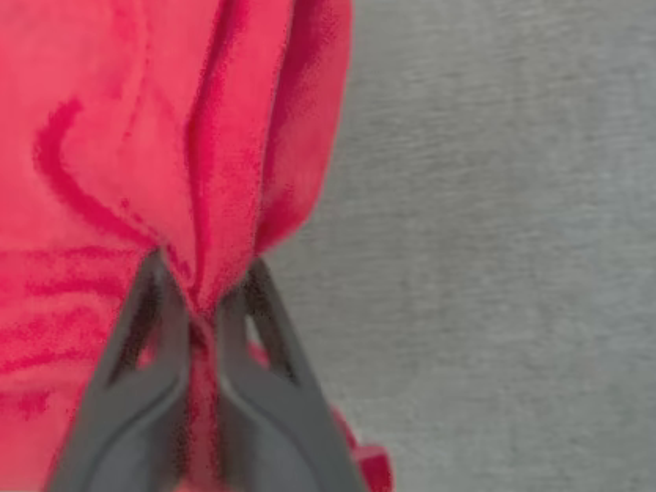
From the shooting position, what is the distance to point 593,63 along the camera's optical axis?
19.3cm

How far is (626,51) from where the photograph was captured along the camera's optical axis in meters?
0.19

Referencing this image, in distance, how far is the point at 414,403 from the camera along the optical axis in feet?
0.66

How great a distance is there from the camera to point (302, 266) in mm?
196

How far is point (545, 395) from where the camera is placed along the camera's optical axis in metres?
0.20

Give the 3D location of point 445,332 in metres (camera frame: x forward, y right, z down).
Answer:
(0.198, 0.028, 0.021)

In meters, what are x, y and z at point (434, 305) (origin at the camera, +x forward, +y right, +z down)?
(0.197, 0.025, 0.015)

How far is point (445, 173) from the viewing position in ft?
0.64

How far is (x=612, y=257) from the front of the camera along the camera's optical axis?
7.73 inches

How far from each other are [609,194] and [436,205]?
0.04 meters

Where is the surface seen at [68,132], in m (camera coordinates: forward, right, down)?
(0.139, -0.049, -0.021)

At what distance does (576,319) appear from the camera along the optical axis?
19.8 centimetres

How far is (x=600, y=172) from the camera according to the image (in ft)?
0.64
